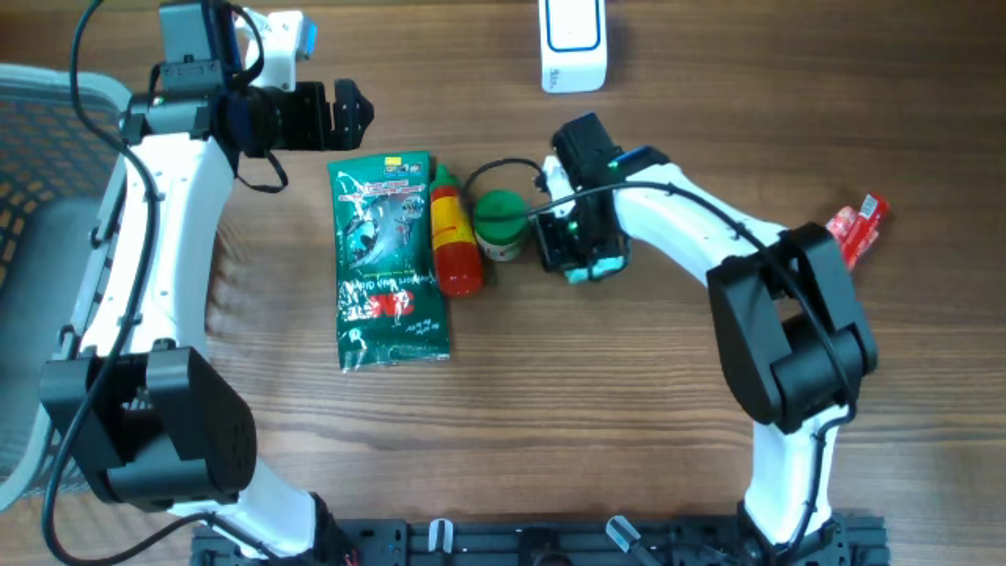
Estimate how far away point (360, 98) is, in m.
0.735
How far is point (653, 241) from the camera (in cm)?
64.2
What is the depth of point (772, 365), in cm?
50.5
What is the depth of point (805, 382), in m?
0.505
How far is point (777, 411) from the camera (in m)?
0.506
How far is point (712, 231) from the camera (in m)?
0.550
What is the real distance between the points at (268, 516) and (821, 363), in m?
0.448
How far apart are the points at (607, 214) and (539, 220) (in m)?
0.155
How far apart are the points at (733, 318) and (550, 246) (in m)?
0.364
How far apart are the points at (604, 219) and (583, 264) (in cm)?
14.6
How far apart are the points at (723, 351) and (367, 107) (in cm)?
45.0
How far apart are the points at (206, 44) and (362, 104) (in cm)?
19.1
